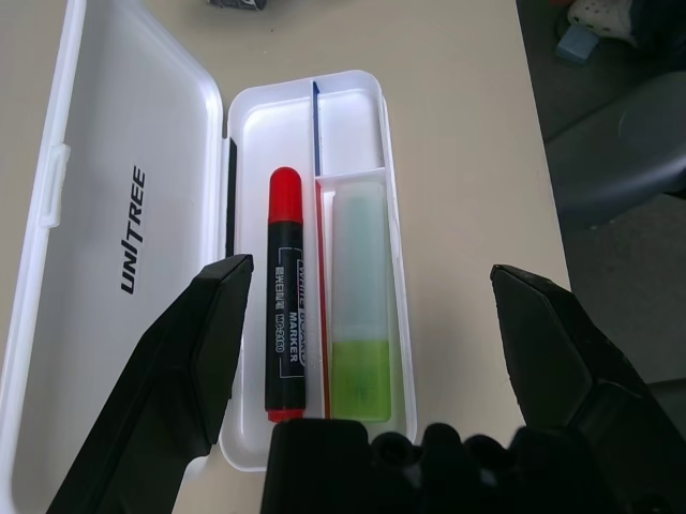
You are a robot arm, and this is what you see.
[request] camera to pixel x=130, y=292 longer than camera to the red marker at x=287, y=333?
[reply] no
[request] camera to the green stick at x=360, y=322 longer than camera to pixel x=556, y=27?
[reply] no
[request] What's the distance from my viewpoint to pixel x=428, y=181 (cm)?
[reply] 21.5 cm
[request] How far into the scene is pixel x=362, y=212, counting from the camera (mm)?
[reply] 212 mm
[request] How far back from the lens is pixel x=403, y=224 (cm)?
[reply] 21.2 cm
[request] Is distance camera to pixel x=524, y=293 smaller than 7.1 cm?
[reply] no
